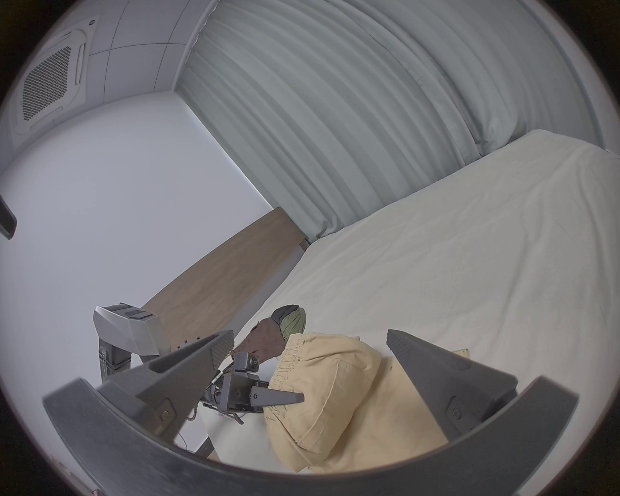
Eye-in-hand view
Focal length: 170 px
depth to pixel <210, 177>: 48.7 inches
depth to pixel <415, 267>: 17.5 inches
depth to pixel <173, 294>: 30.5 inches
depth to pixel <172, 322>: 28.1 inches
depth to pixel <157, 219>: 34.3 inches
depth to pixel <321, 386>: 6.8 inches
